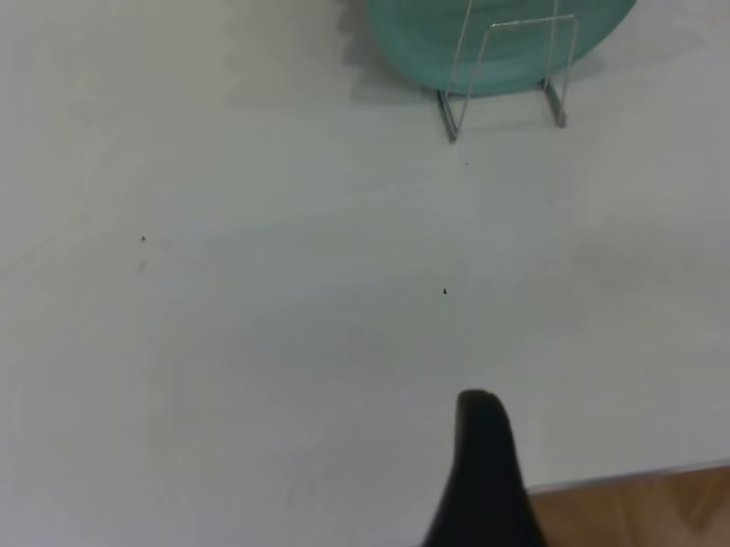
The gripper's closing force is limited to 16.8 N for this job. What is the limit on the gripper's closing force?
16.8 N
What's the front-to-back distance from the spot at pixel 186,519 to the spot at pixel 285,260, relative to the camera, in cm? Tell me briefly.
Estimated 7.7 centimetres.
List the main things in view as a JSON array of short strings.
["green dish", "wire stand", "white surface", "dark gripper finger", "brown wood-like area"]
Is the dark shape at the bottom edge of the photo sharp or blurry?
Blurry.
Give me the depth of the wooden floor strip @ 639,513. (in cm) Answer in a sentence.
That's 40.7 centimetres.
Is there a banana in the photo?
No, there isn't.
